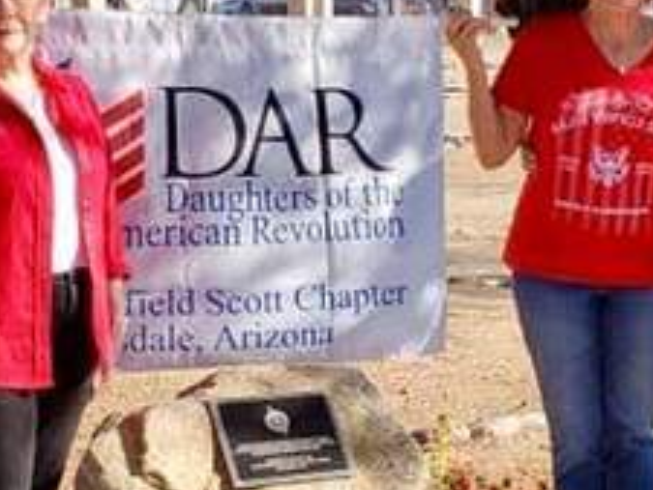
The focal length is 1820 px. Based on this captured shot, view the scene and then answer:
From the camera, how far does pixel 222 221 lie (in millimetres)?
4539

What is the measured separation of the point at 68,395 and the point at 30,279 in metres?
0.32

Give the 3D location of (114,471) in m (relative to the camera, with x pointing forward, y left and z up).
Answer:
(3.85, 0.45, -0.48)

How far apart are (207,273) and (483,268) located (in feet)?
21.4

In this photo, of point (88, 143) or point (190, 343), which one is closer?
point (88, 143)

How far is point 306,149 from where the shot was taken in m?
4.63

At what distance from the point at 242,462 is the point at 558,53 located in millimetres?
1188

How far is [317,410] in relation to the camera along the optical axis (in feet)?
13.5

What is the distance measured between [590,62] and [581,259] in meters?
0.45

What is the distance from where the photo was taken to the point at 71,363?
3.59 meters

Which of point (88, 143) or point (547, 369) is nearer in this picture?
point (88, 143)

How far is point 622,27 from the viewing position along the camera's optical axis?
4184mm

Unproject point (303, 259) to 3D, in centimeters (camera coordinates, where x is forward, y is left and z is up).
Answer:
(466, 6, -4)

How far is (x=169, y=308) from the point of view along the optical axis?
452 cm

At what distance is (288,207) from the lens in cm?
462

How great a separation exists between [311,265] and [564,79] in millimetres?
878

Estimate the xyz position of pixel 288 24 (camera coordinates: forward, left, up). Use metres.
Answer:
(4.57, 0.10, 0.56)

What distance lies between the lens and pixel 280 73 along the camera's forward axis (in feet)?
15.0

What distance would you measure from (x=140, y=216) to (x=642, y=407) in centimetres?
129

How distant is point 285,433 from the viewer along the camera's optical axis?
13.2ft
